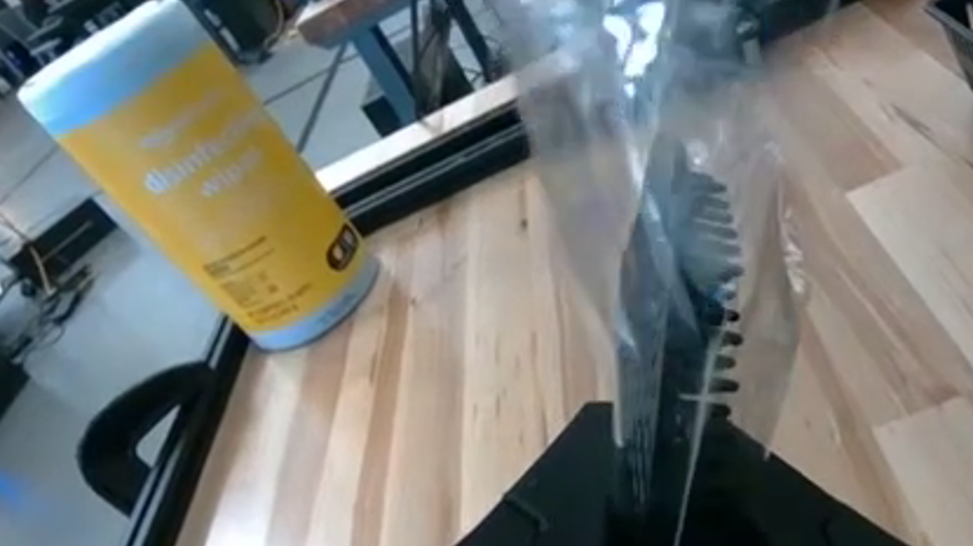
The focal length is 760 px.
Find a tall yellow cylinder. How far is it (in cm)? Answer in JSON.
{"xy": [141, 101], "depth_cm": 41.5}
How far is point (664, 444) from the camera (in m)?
0.076
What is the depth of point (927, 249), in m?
0.337
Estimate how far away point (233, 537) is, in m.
0.407
